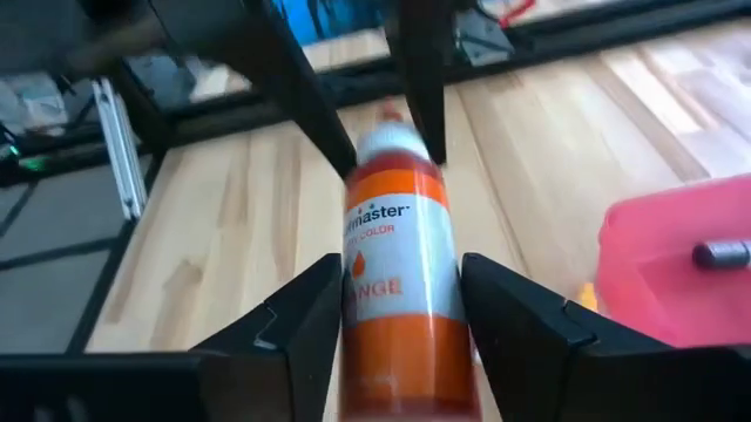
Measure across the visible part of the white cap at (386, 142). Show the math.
Actual span ≈ 2.2 cm
Edges: (358, 144), (421, 140)
Span in pixels = √((421 - 358)² + (144 - 140)²) = 63 px
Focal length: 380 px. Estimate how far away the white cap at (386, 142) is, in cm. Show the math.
Distance from the camera = focal length × actual span / span in pixels = 380 × 2.2 / 63 = 13.3 cm
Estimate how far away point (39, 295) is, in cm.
37.5
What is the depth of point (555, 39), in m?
0.443
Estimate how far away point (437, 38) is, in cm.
11.9
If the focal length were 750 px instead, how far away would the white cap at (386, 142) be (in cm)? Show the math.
Distance from the camera = focal length × actual span / span in pixels = 750 × 2.2 / 63 = 26.2 cm
